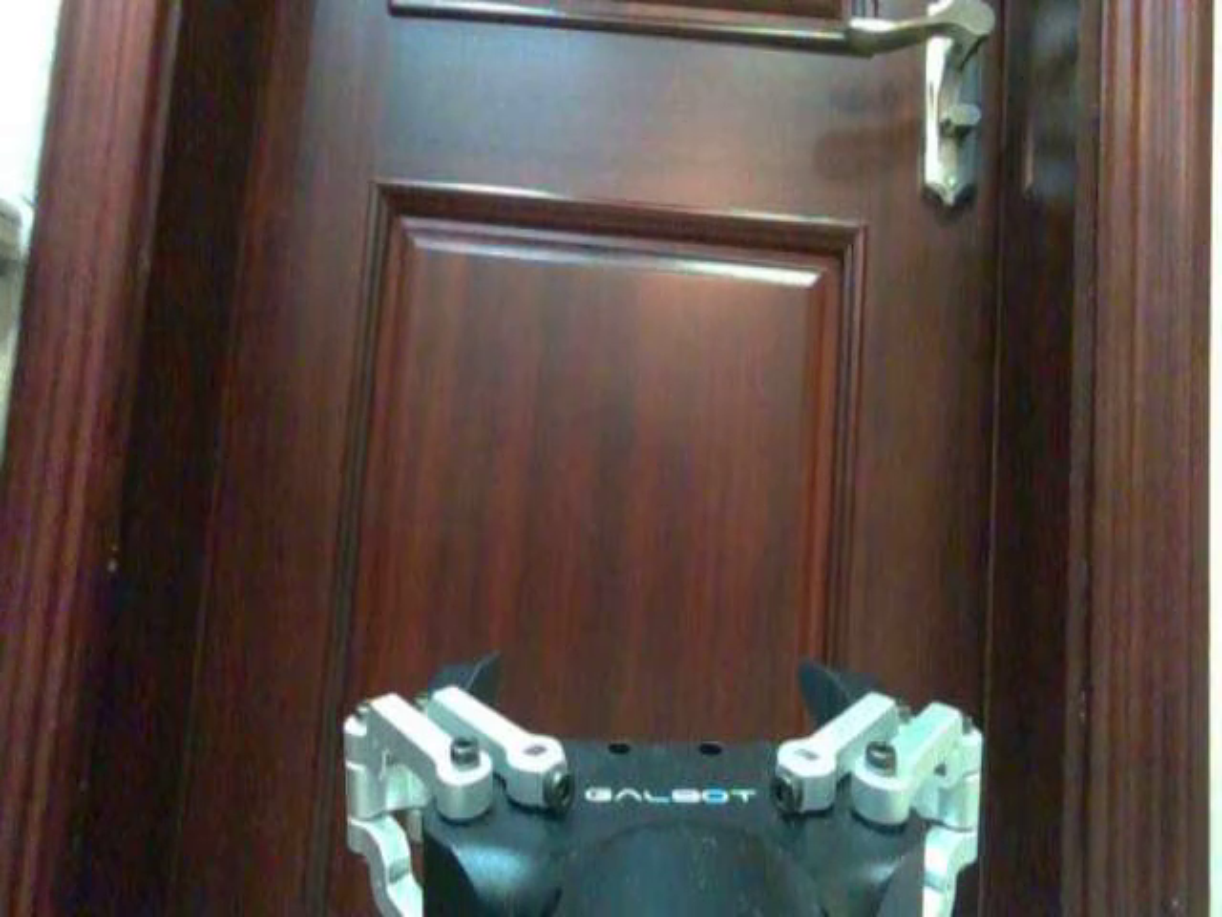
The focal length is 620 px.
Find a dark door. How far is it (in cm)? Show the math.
Position in the image: (611, 480)
Edges: (222, 447), (989, 470)
Size in the image = sqrt((989 - 222)^2 + (470 - 447)^2) = 767 px
Real size ≈ 67.6 cm
Distance from the camera = focal length * real size / size in the image = 620 * 67.6 / 767 = 54.6 cm
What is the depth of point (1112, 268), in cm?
43.7
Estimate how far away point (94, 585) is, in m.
0.438
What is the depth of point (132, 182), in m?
0.453
